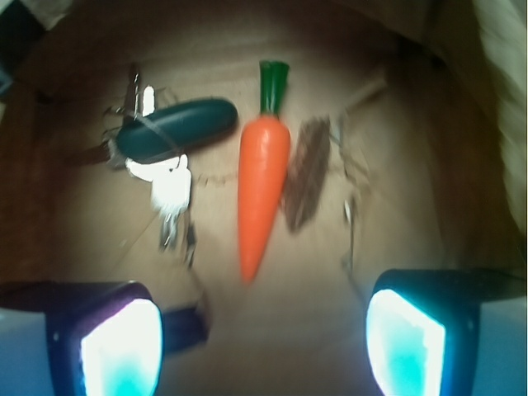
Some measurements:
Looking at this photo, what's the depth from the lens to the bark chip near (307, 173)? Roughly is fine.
approx. 17 centimetres

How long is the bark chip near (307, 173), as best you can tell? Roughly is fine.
approx. 8 centimetres

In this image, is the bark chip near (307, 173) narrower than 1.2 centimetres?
no

